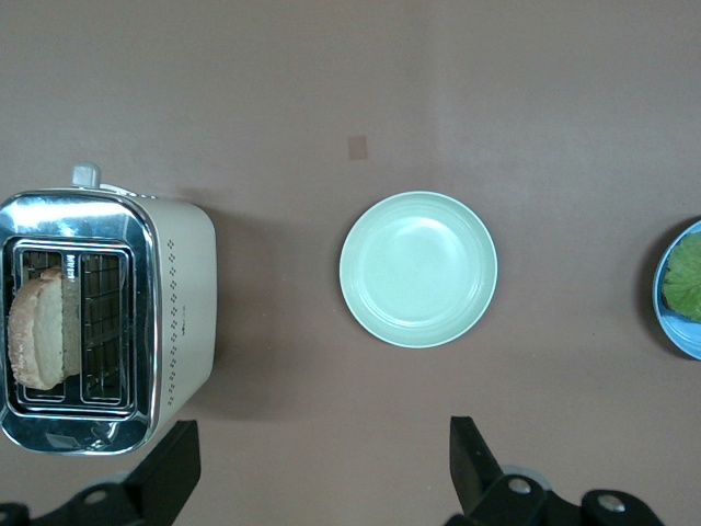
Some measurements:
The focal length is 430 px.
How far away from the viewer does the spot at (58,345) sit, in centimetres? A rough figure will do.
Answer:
37 cm
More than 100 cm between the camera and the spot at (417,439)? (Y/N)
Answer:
N
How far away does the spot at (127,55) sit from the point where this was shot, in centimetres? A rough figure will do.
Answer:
53 cm
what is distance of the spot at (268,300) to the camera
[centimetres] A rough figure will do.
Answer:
56 cm
